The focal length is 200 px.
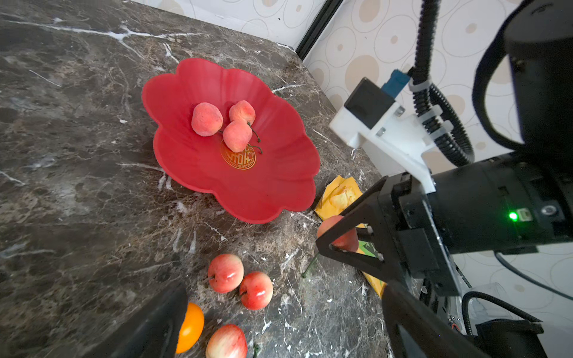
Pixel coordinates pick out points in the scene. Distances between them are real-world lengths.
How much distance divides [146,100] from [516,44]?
28.1cm

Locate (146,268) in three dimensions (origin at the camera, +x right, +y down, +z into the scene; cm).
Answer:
(-13.0, 8.0, 19.0)

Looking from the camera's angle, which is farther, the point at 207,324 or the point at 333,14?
the point at 333,14

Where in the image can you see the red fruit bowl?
[193, 173]

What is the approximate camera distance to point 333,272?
1.033ft

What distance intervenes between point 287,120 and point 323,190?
14.3 centimetres

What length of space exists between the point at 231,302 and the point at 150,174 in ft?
0.535

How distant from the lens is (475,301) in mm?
513

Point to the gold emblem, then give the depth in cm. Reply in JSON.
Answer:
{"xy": [239, 159], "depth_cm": 31.3}

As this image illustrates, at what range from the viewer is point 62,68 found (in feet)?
0.759

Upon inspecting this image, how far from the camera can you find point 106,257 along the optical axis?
178mm

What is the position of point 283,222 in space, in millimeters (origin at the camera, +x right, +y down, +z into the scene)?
(0, 63, 308)

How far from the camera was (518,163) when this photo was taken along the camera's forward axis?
0.123m

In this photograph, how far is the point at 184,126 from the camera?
0.895 feet

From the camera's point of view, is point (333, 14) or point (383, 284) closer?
point (383, 284)

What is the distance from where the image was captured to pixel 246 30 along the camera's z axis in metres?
0.535

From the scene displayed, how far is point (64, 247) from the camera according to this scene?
6.55 inches

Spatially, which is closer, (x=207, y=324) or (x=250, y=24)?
(x=207, y=324)

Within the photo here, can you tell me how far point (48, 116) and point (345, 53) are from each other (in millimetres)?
690
